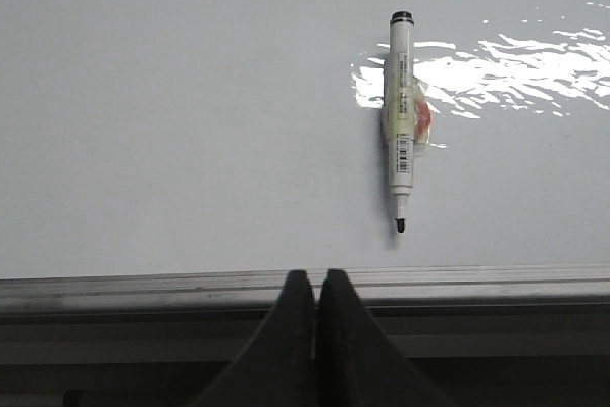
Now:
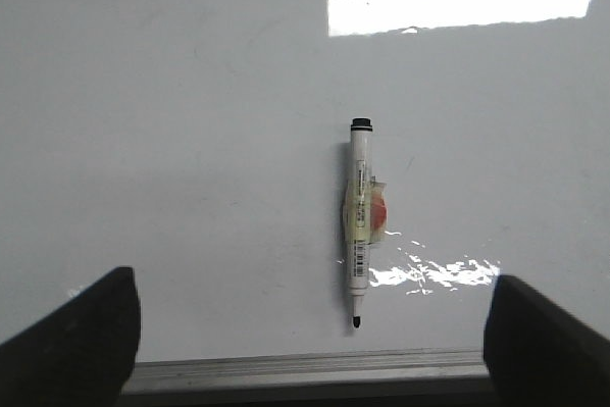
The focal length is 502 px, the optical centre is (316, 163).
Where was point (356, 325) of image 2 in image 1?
[400, 230]
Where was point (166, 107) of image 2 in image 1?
[198, 20]
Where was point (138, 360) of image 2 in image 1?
[154, 272]
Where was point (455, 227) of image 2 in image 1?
[508, 135]
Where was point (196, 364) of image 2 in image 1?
[218, 277]
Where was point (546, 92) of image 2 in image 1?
[597, 1]
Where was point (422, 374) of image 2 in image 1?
[481, 292]
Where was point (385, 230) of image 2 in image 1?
[429, 139]
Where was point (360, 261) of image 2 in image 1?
[403, 156]
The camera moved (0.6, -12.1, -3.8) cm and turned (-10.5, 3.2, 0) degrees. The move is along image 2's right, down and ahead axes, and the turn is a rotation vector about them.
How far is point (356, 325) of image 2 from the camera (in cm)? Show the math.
Same point in image 1: (400, 230)
Lens distortion: small
Corrected for the turn = (400, 230) rotated by (10.5, -3.2, 0) degrees = (371, 137)
Shift in y = 137 − 325 = -188 px
Pixels from centre = 137 − 163 = -26 px
Depth = (focal length × move down − pixels from centre × move ahead) / shift = (502 × (-12.1) − (-26) × (-3.8)) / (-188) = (-6074.2 − 98.8) / (-188) = -6173 / (-188) = 32.8 cm
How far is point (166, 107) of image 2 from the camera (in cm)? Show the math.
Same point in image 1: (198, 20)
Lens distortion: small
Corrected for the turn = (198, 20) rotated by (10.5, -3.2, 0) degrees = (158, -89)
Shift in y = -89 − 107 = -196 px
Pixels from centre = -89 − 163 = -252 px
Depth = (focal length × move down − pixels from centre × move ahead) / shift = (502 × (-12.1) − (-252) × (-3.8)) / (-196) = (-6074.2 − 957.6) / (-196) = -7031.8 / (-196) = 35.9 cm
